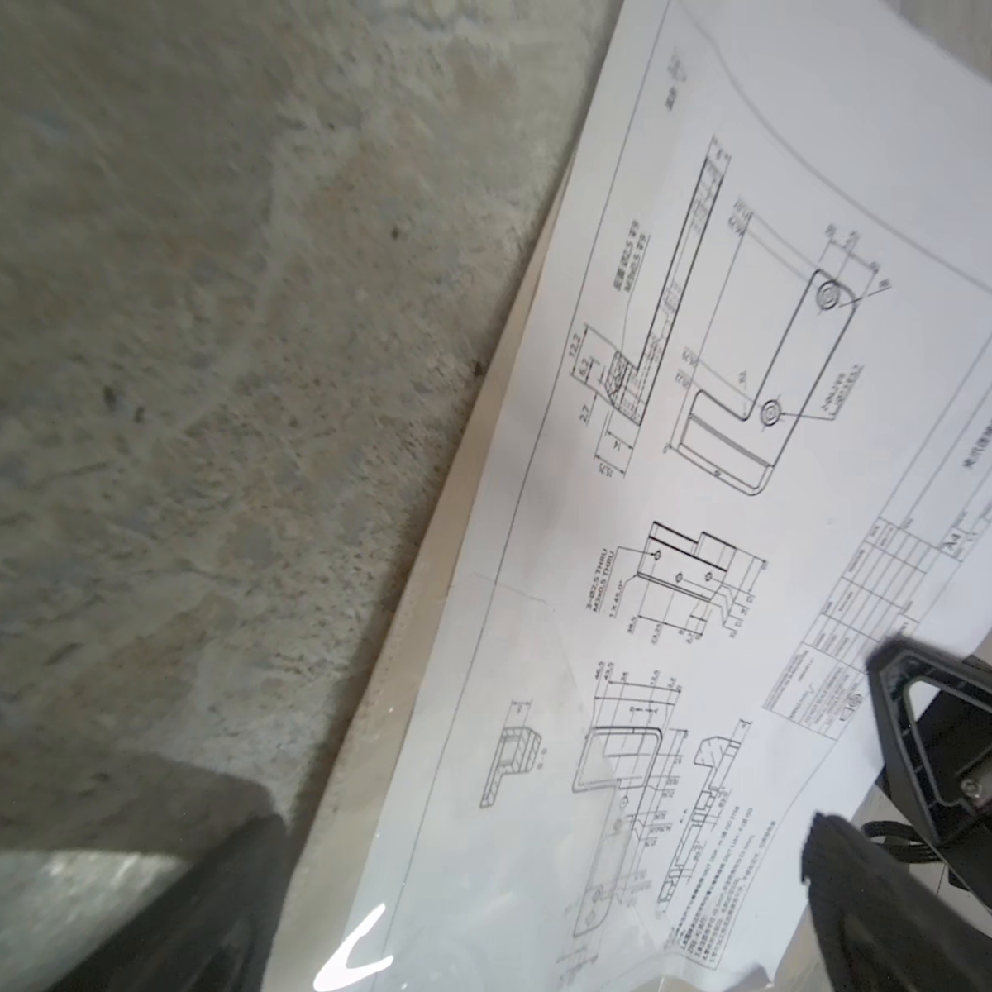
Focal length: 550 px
Operator question: is the sheet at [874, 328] on the right of the gripper?
[A] Yes
[B] No
A
how far is the sheet in front of gripper along the direction its pointing
[A] 48 mm
[B] 101 mm
B
